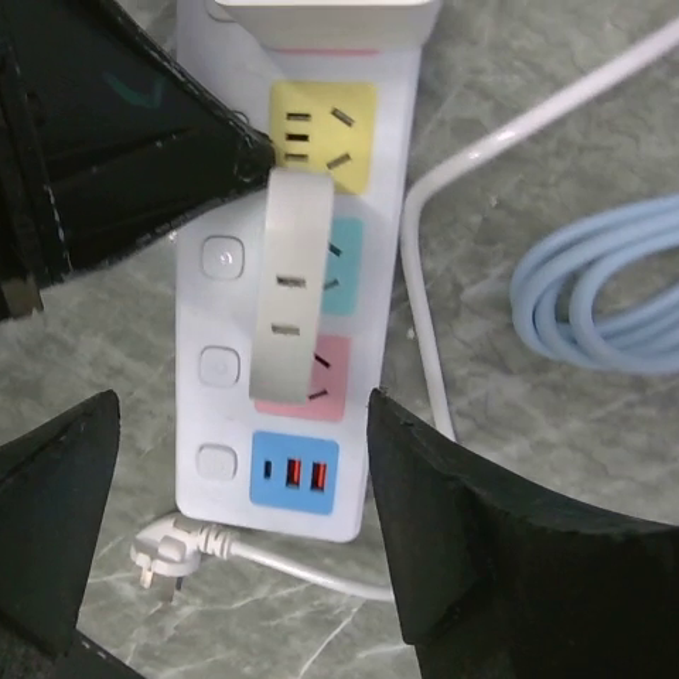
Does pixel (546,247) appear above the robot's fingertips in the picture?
yes

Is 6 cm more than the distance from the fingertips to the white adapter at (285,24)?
no

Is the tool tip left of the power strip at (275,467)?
yes

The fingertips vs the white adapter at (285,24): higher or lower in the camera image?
lower

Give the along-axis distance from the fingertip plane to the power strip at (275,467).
2.0 cm

